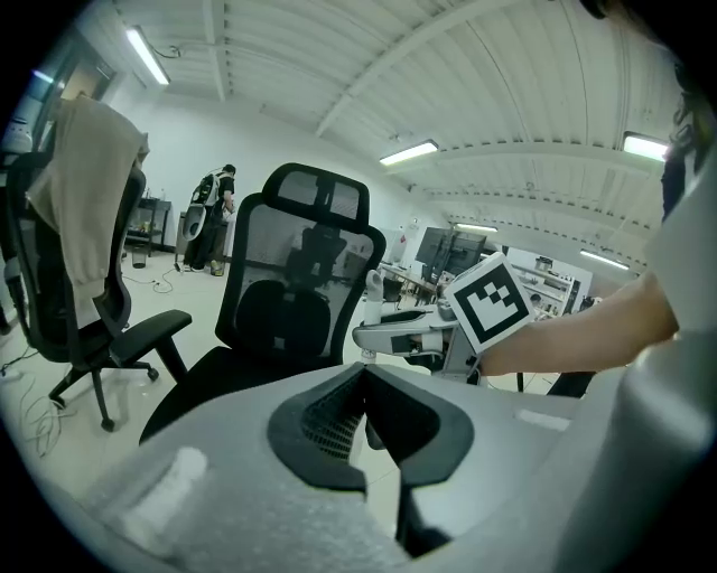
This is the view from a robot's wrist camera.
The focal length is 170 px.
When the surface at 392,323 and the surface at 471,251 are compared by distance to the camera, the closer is the surface at 392,323.
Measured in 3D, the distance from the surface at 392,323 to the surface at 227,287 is 540mm.
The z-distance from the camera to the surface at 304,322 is 526mm.
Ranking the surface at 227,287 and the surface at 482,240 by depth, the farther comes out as the surface at 482,240.
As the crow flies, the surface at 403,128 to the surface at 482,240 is 2017mm.
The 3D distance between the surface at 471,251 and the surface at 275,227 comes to 2541mm.
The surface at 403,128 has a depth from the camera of 1964mm.
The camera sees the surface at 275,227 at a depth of 496mm.
